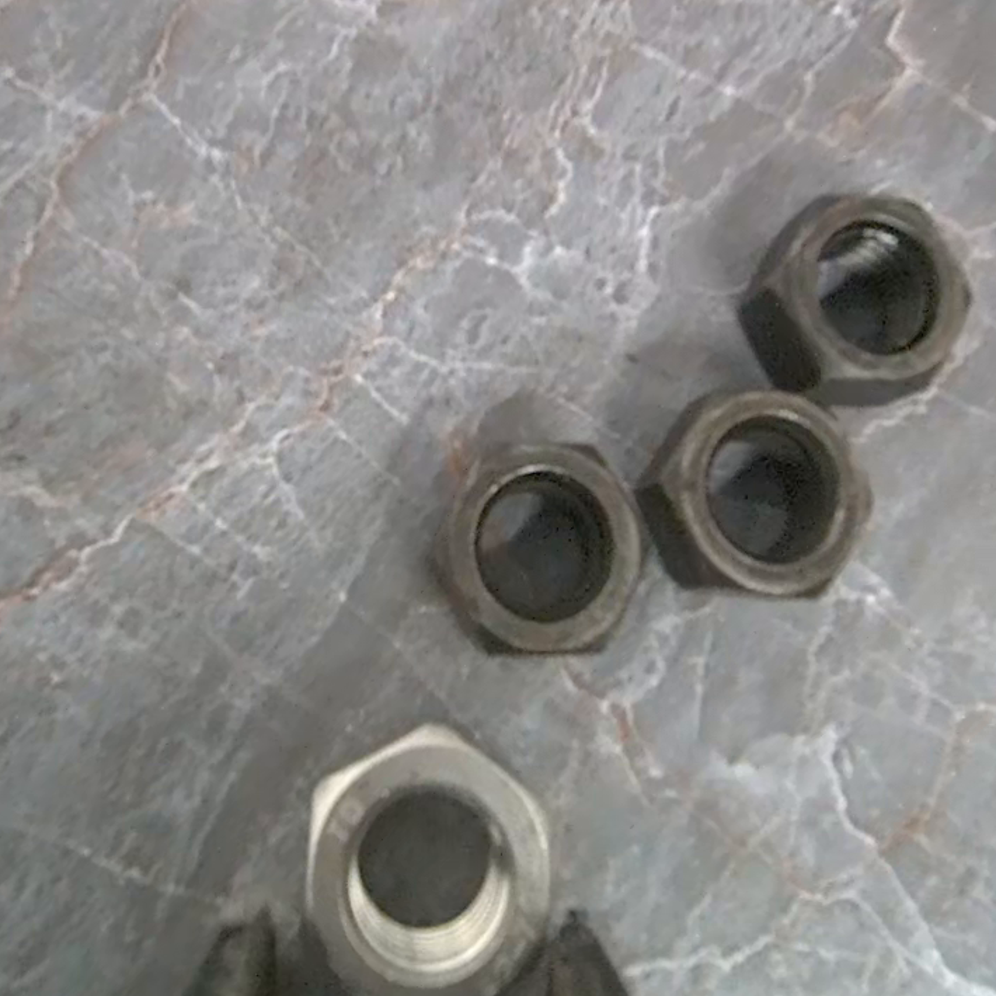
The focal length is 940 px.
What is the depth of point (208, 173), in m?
0.115
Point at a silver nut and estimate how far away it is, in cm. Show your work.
Position in the image: (422, 972)
Endpoints: (317, 934), (544, 818)
Size in the image = √((544 - 317)² + (934 - 818)²) = 255 px
Physical size ≈ 2.4 cm
Distance = focal length × physical size / size in the image = 940 × 2.4 / 255 = 8.8 cm
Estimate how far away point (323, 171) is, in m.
0.116
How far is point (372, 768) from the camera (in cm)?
9.2
